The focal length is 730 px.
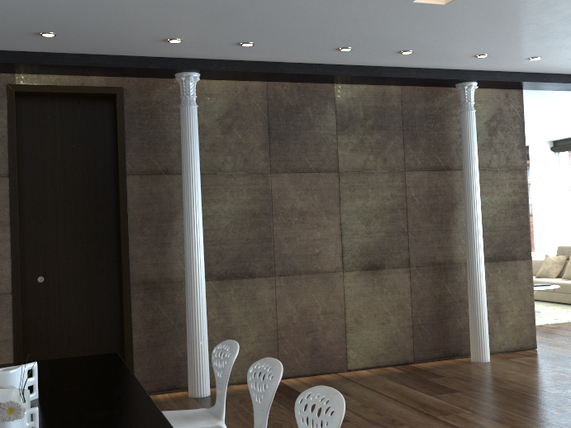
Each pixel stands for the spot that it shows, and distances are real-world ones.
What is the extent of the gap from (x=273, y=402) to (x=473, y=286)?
258 centimetres

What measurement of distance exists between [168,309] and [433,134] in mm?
3296

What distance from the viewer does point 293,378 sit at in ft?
23.5

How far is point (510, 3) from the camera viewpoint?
518cm

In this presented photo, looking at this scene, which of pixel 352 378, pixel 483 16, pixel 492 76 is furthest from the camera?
pixel 492 76

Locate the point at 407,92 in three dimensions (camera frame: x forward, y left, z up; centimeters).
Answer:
(766, -129, 127)

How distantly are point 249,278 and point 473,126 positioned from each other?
9.22 feet

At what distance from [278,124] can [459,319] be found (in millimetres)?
2834

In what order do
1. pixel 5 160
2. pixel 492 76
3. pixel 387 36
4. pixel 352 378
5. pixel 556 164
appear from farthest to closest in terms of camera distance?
pixel 556 164, pixel 492 76, pixel 352 378, pixel 5 160, pixel 387 36

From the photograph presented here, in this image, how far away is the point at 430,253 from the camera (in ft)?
25.2

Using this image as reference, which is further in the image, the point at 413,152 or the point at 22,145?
the point at 413,152

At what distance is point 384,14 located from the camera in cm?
534

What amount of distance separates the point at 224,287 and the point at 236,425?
66.4 inches

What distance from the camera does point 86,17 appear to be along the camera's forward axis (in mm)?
5182

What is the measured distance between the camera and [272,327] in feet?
23.3

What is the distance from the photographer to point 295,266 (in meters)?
7.19

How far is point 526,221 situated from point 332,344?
265 centimetres

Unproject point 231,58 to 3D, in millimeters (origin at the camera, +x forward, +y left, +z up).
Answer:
(6540, 478, 1391)

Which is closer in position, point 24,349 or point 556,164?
point 24,349

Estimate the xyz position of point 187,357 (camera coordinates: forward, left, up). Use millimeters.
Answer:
(6822, 906, -1323)

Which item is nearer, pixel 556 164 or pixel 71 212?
pixel 71 212

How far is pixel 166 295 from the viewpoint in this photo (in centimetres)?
678

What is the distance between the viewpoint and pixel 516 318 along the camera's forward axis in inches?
315
